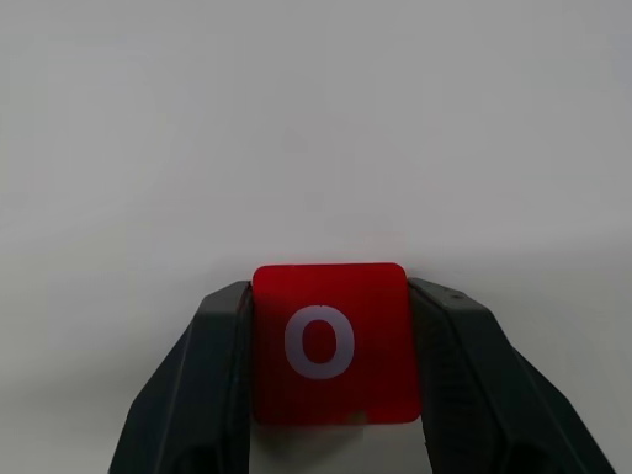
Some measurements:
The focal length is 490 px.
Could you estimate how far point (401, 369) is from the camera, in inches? Along the camera's viewing axis, point (401, 369) is 3.5 inches out.
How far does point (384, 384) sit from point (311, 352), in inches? The distance from point (311, 352) to point (384, 384) is 0.6 inches.
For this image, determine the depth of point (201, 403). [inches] Point (201, 403) is at a depth of 2.4 inches.
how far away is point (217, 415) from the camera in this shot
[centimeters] Point (217, 415) lies at roughly 5.9 centimeters from the camera.
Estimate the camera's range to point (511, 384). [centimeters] In camera coordinates, point (511, 384) has a depth of 6.5 centimeters.
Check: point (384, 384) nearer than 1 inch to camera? nope
